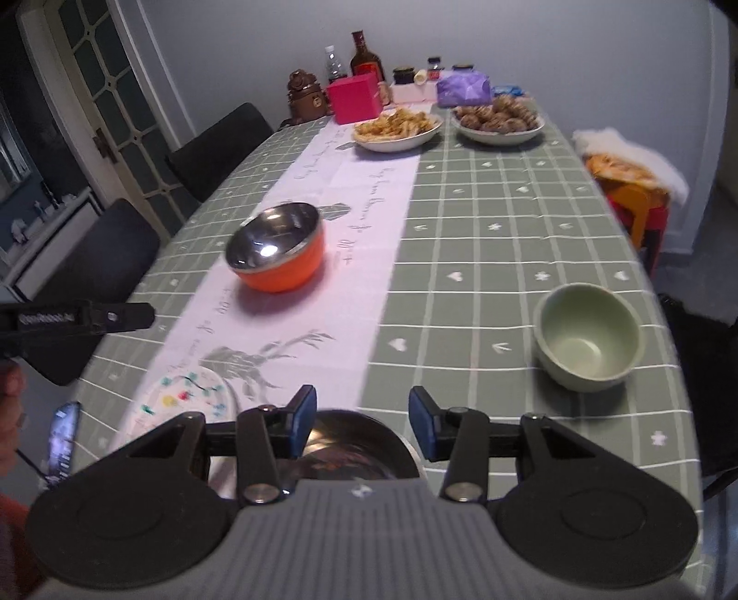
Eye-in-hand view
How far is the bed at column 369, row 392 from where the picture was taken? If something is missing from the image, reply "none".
none
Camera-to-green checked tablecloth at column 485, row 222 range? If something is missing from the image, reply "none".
Looks like 42.0 cm.
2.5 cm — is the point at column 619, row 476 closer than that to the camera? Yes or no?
no
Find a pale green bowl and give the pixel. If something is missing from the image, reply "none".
column 588, row 339
